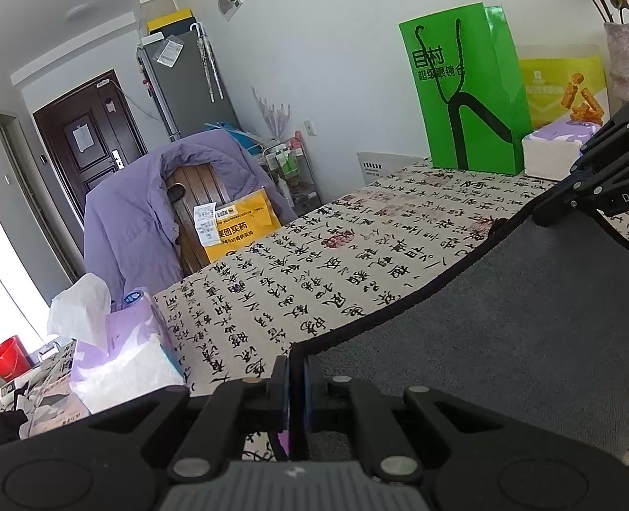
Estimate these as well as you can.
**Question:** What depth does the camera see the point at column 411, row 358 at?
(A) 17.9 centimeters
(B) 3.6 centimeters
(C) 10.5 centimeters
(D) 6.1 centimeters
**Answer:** (A) 17.9 centimeters

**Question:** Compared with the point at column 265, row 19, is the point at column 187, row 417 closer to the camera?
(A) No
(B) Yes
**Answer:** (B) Yes

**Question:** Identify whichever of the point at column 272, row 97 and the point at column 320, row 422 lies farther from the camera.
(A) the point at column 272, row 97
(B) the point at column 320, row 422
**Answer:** (A) the point at column 272, row 97

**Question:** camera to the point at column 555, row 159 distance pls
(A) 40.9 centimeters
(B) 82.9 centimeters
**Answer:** (A) 40.9 centimeters

